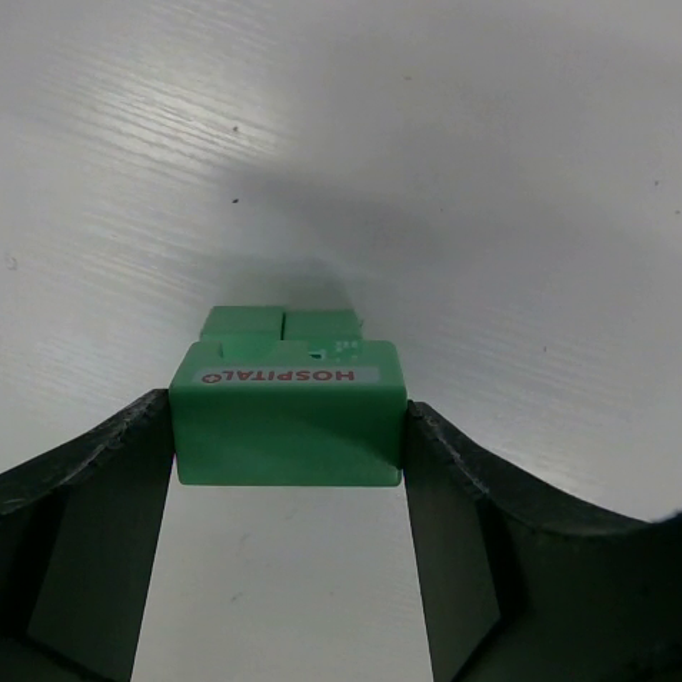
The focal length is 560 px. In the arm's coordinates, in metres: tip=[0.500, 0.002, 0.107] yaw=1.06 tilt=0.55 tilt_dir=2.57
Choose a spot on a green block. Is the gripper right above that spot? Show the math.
Green block: pixel (285, 401)
Going straight down, the gripper lands at: (288, 408)
Error right in the image ≈ -0.001 m
Error up in the image ≈ 0.005 m
Image right, in the arm's axes = (cos(yaw), sin(yaw)) = (cos(1.06), sin(1.06)) = (0.489, 0.872)
Image up, in the arm's axes = (-sin(yaw), cos(yaw)) = (-0.872, 0.489)
Move = error right × image right + error up × image up = -0.001 × (0.489, 0.872) + 0.005 × (-0.872, 0.489) = (-0.005, 0.002) m
Target = tip + move = (0.500, 0.002) + (-0.005, 0.002) = (0.495, 0.004) m
Length of the move = √((-0.005)² + 0.002²) = 0.005 m
Lined up (within 0.02 m)? 0.005 < 0.02, so yes
